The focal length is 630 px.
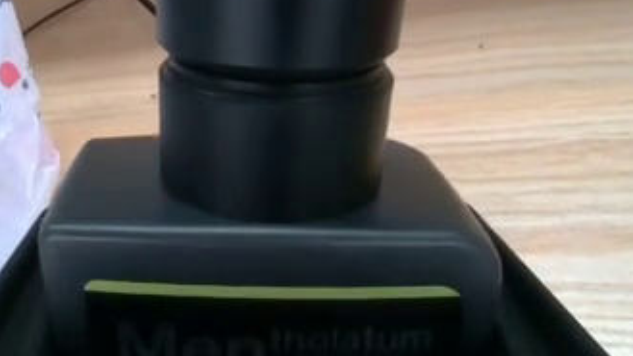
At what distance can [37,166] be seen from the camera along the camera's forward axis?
10.43 inches

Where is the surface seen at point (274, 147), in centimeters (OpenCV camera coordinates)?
(-0.6, -0.4, 8.0)

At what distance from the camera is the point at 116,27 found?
40.3cm

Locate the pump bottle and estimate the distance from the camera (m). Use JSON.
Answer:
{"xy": [270, 337], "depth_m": 0.083}

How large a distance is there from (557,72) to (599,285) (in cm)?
11.2

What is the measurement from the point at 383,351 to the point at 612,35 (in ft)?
0.929

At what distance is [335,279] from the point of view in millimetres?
83

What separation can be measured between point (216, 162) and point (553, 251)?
0.204 meters

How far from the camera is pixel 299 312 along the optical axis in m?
0.082

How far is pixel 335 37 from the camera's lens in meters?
0.077

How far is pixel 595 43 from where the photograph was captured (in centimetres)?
32.2

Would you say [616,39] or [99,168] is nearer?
[99,168]

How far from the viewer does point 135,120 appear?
34.7cm

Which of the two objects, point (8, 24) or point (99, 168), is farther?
point (8, 24)

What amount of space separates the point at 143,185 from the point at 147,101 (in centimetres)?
27.8

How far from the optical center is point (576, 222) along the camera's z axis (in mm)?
263

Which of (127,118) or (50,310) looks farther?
(127,118)

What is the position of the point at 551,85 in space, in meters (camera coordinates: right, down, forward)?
(0.104, -0.041, 0.310)
